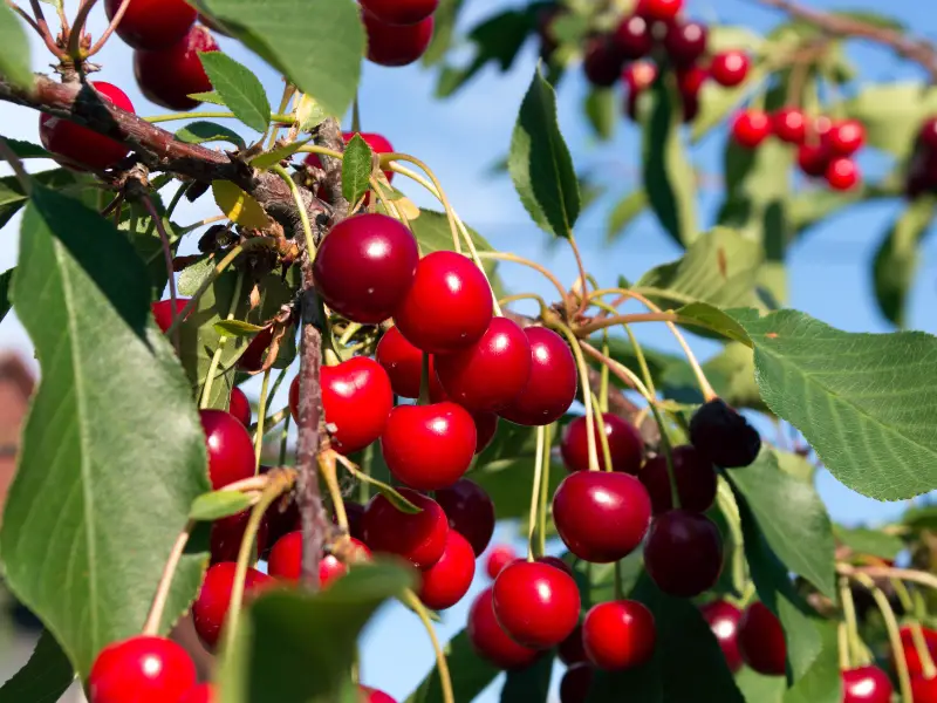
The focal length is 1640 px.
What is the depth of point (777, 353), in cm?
32.9
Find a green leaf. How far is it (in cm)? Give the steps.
Position in the image: (544, 162)
Edge pixels: (538, 66), (555, 236)
Size in the image = sqrt((555 - 538)**2 + (236 - 66)**2) = 171 px
Actual size ~ 4.0 cm
Depth = focal length * actual size / size in the image = 1640 * 4.0 / 171 = 38.4 cm
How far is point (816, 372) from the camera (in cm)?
32.9
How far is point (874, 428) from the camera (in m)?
0.32
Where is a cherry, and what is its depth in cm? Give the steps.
Position in the image: (366, 267)
Edge pixels: (341, 314), (391, 217)
Size in the image = sqrt((391 - 341)**2 + (314 - 217)**2) = 109 px
Actual size ~ 1.8 cm
Depth = focal length * actual size / size in the image = 1640 * 1.8 / 109 = 27.1 cm
